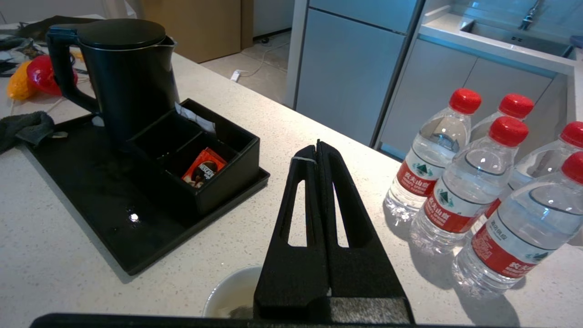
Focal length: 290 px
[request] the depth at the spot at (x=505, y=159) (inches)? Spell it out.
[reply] Twelve inches
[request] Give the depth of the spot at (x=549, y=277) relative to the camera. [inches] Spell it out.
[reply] Sixteen inches
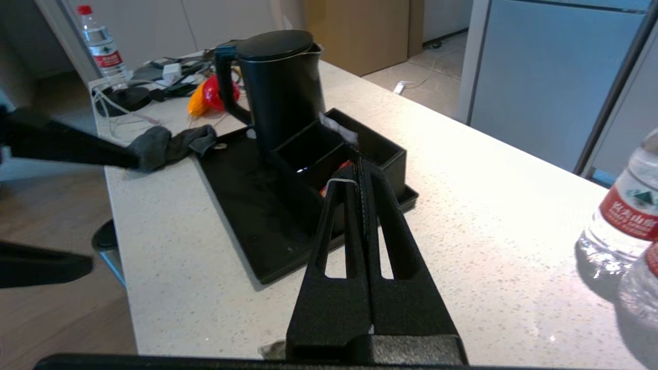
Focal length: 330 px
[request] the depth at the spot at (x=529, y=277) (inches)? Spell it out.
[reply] Fourteen inches
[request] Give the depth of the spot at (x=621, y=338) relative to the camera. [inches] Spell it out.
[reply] Twelve inches
